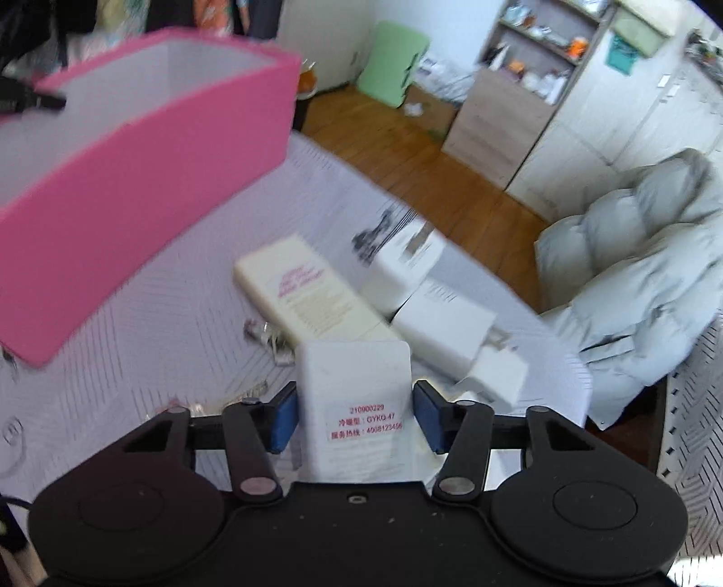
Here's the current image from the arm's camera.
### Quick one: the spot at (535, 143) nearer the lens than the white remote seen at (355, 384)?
No.

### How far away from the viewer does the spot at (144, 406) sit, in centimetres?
17.3 centimetres.

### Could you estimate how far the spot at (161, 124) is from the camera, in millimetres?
140 millimetres.

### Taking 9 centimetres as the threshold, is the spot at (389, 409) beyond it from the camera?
Yes.

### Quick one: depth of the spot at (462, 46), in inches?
59.7 inches.

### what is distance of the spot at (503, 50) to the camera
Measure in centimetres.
127.6 centimetres.

